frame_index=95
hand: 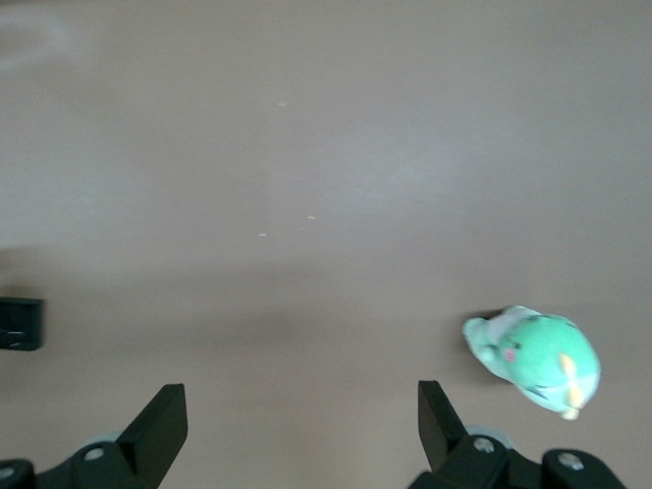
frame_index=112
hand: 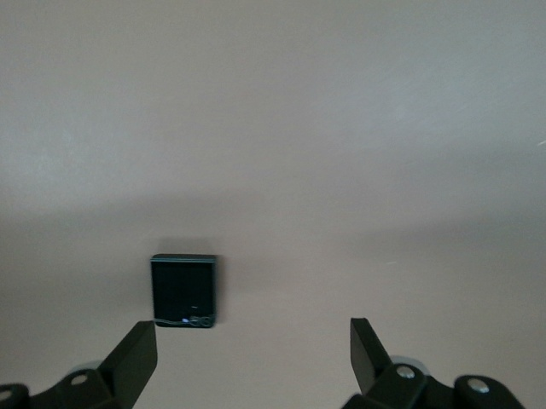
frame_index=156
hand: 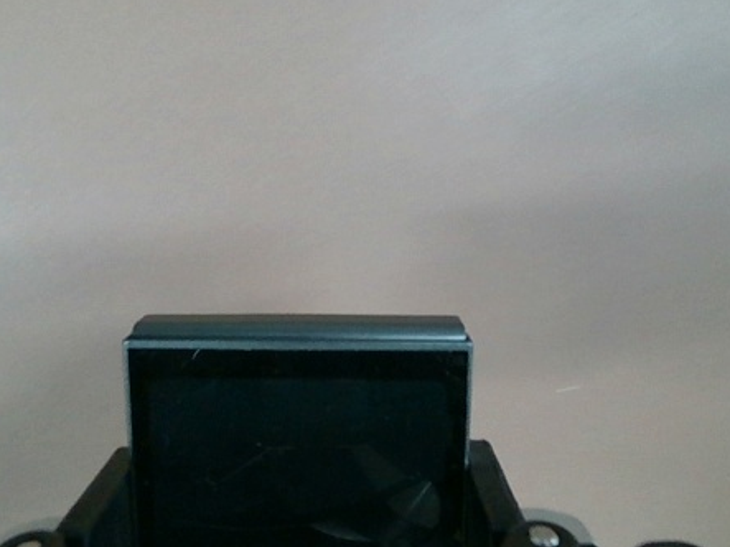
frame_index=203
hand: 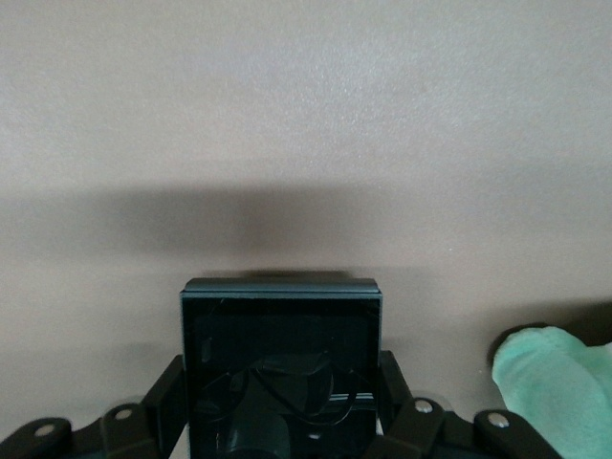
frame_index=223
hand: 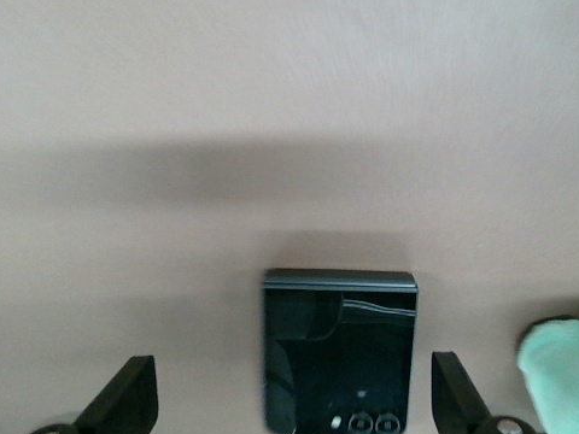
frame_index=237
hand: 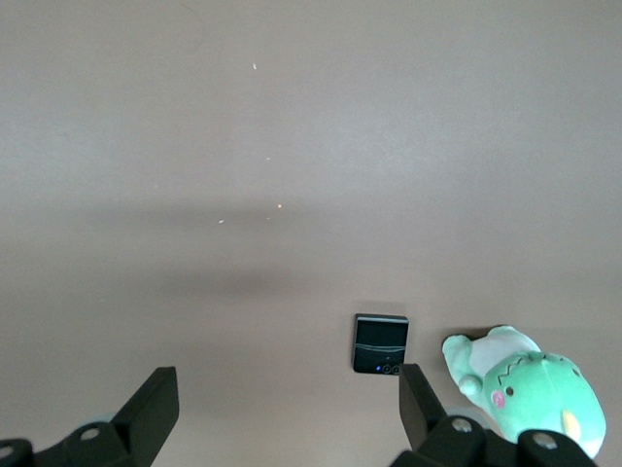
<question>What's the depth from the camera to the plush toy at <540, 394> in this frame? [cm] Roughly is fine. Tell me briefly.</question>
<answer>I'd estimate 35 centimeters.</answer>
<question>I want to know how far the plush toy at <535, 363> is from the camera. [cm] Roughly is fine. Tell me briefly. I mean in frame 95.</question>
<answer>I'd estimate 45 centimeters.</answer>
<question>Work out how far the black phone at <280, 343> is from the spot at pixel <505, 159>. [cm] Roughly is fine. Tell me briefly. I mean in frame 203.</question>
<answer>Approximately 12 centimeters.</answer>
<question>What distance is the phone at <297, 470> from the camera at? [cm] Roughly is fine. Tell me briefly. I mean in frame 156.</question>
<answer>It's roughly 14 centimeters from the lens.</answer>
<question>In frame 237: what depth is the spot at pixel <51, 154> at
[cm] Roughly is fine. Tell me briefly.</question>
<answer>Its depth is about 49 centimeters.</answer>
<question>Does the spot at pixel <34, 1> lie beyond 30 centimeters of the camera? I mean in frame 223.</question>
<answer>Nope</answer>
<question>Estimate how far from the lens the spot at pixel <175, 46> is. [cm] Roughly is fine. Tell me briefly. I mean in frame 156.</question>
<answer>Around 29 centimeters.</answer>
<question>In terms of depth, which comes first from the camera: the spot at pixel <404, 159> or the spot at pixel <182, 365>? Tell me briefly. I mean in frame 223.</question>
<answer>Pretty sure it's the spot at pixel <404, 159>.</answer>
